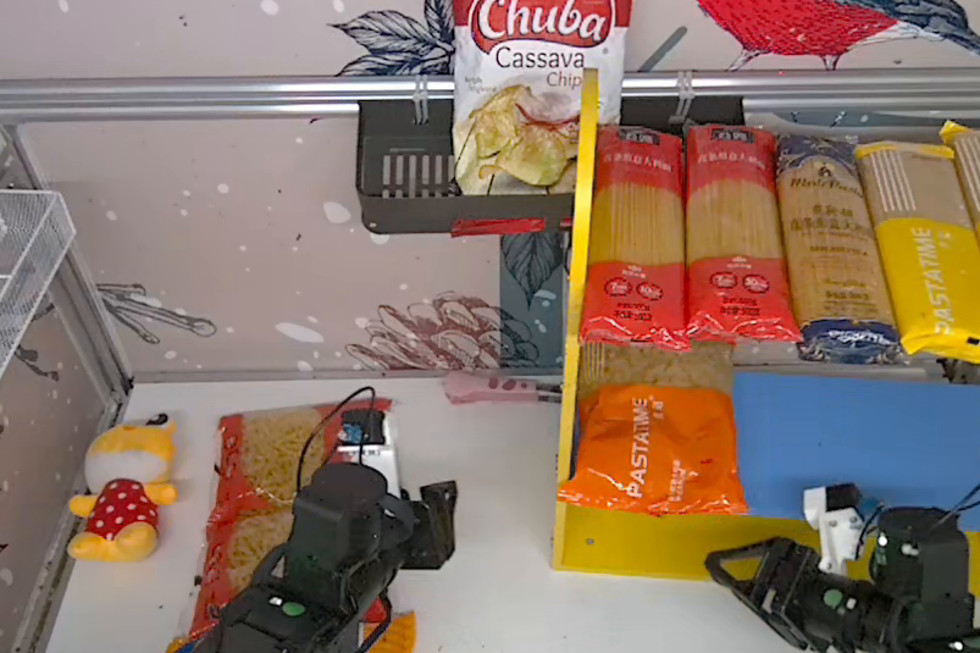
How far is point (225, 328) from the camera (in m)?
1.225
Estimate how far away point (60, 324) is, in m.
1.149
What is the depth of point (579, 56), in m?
0.852
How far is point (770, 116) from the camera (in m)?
0.998
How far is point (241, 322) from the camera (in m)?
1.221
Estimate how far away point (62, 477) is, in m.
1.155
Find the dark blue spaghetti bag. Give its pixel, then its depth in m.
(840, 285), 0.696 m
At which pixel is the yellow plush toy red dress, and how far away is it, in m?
(128, 466), 1.065 m
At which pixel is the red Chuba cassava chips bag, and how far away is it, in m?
(542, 28), 0.839 m
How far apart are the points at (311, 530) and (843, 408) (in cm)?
62.8
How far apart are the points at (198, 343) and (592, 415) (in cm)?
60.5
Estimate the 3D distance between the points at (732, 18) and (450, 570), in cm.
66.5
